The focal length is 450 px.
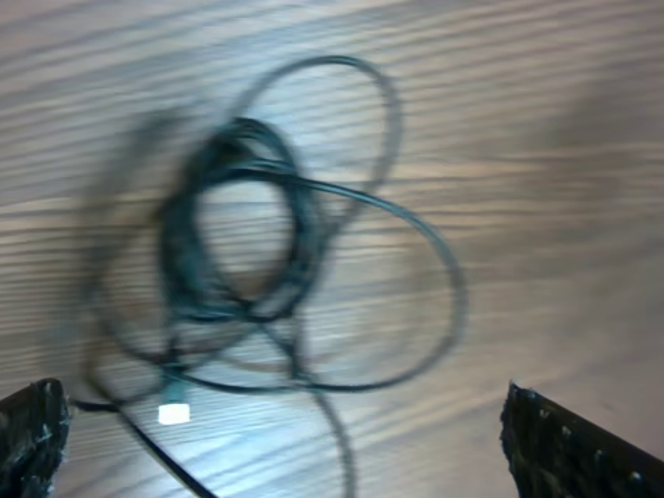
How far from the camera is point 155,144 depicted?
24.4cm

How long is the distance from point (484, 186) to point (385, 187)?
0.07m

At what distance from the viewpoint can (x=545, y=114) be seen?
30.7 cm

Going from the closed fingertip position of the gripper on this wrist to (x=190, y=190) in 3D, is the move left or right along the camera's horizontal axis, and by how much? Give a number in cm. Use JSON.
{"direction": "left", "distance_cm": 7.3}

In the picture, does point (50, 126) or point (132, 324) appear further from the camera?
point (132, 324)

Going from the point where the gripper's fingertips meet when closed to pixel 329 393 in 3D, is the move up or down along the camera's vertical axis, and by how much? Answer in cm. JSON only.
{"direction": "down", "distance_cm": 6.4}

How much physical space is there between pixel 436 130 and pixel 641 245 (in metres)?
0.19

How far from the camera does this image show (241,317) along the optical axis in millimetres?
277

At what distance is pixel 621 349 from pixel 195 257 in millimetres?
330

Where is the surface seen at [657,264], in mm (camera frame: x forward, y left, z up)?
(358, -244, -12)

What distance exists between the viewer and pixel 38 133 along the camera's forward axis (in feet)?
0.74

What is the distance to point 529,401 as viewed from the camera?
9.2 cm

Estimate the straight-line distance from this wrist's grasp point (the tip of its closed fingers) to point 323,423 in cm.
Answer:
23.0

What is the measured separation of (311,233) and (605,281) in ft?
0.75

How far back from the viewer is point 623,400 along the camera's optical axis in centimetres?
37.7

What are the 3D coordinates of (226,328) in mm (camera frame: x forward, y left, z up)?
(276, 66, -49)

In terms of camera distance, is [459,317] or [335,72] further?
[459,317]

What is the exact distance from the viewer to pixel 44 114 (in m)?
0.23

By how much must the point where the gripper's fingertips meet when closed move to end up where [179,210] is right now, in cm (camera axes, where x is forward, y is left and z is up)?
(15.9, 7.9, 5.6)

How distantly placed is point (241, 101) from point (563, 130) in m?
0.21

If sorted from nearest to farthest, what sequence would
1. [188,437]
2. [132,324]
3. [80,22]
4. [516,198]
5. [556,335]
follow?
[80,22] < [132,324] < [188,437] < [516,198] < [556,335]

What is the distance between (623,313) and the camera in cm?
35.9

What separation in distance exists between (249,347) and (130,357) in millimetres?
72

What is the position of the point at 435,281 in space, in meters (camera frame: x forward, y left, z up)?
(0.309, -0.068, -0.022)

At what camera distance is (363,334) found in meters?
0.30

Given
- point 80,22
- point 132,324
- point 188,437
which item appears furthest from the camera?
point 188,437

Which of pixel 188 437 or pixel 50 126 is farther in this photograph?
pixel 188 437
